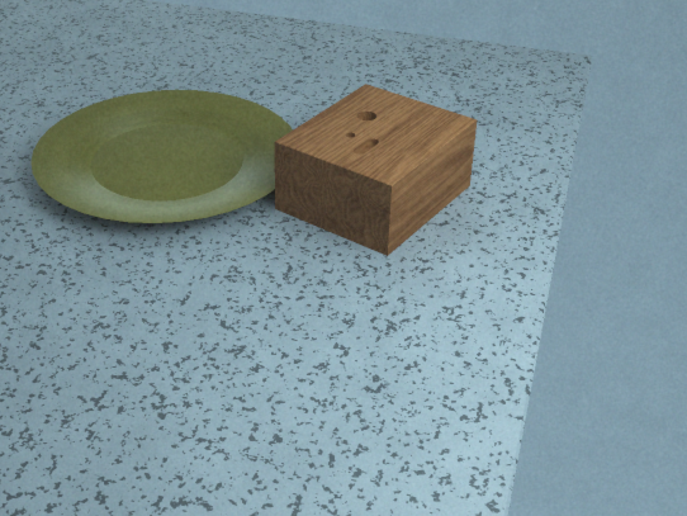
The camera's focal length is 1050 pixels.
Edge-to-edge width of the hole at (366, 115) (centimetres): 1.7 cm
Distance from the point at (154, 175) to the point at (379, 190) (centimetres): 22.2 cm
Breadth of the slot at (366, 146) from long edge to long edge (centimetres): 1.0 cm
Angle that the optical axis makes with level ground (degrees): 36 deg
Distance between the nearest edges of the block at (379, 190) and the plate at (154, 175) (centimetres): 0.4 cm
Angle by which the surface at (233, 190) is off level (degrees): 14 deg
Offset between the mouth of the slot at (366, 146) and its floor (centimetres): 0.7 cm
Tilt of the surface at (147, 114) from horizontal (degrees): 16 deg
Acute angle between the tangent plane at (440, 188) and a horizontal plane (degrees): 90 deg
